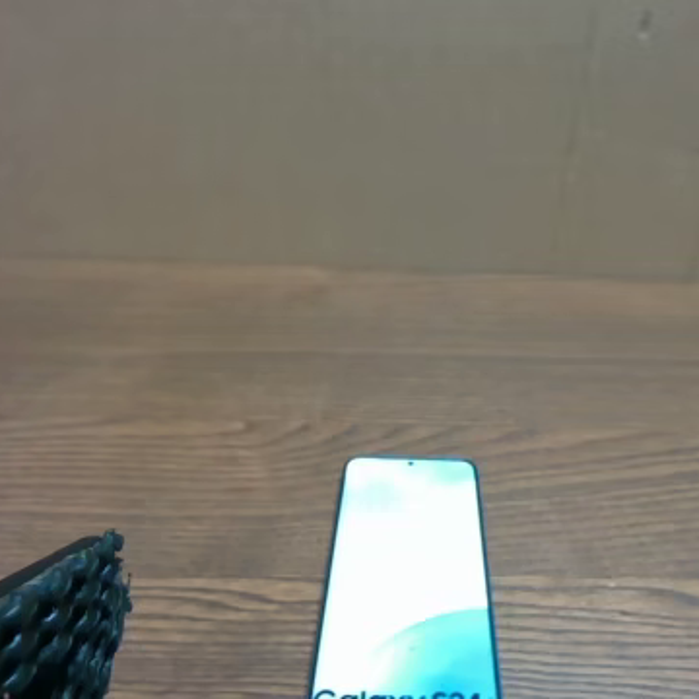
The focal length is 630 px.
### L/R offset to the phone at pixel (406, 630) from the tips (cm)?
left by 0.8

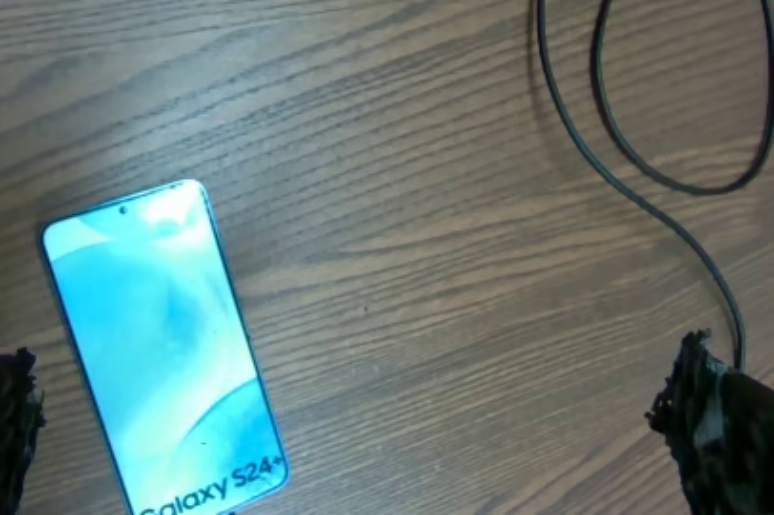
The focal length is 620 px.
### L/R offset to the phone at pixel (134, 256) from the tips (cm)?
left by 9.0

